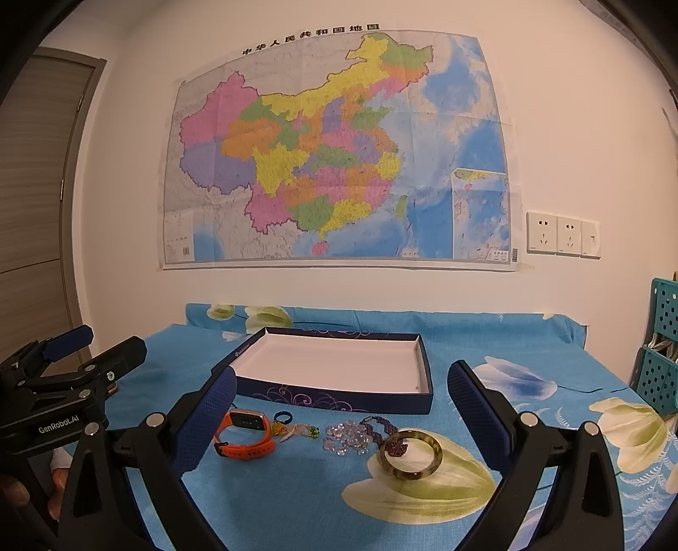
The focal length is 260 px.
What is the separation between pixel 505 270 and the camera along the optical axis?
1.559 feet

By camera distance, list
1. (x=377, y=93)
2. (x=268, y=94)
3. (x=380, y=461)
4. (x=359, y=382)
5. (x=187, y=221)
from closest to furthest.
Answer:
1. (x=380, y=461)
2. (x=359, y=382)
3. (x=377, y=93)
4. (x=268, y=94)
5. (x=187, y=221)

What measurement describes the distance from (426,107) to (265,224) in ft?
1.474

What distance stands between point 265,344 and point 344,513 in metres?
0.371

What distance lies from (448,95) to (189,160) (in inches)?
26.86

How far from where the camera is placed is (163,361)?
390mm

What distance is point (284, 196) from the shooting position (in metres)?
0.538

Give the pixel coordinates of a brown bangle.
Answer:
(409,454)

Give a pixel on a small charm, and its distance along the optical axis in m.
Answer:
(304, 430), 0.259 m

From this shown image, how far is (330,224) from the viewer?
532 mm

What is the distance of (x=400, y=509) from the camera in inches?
6.04

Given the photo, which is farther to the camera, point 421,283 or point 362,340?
point 421,283

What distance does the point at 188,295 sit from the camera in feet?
2.138

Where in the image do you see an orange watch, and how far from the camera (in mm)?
(246, 434), 248 mm

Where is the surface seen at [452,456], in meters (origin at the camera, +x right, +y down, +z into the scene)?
(0.111, 0.162, 0.204)

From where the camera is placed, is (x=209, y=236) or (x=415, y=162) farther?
(x=209, y=236)

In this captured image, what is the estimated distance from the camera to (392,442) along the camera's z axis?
23.4 centimetres

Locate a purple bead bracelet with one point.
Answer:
(382, 426)

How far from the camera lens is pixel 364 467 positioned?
207mm

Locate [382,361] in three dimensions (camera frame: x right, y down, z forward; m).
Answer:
(0.069, 0.114, 0.418)

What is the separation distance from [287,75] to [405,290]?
0.599m

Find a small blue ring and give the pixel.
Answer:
(282, 418)
